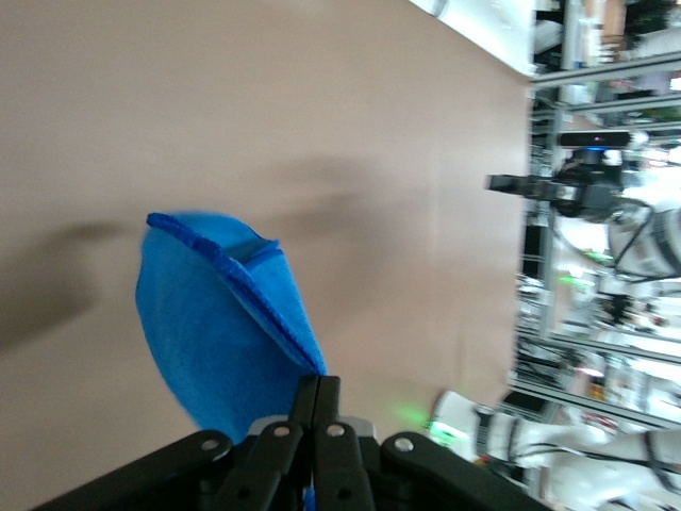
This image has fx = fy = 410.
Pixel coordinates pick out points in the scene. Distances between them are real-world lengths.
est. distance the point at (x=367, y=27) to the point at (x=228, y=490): 30.6 in
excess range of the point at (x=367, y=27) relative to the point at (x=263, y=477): 24.5 in
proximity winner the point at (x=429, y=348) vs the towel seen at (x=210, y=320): the towel seen at (x=210, y=320)
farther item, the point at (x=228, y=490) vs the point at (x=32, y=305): the point at (x=32, y=305)
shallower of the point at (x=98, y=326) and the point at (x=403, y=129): the point at (x=98, y=326)
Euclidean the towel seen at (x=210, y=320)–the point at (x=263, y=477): 4.2 in
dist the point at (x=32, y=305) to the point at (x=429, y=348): 33.7 in
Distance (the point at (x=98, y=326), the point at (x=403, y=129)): 25.7 in
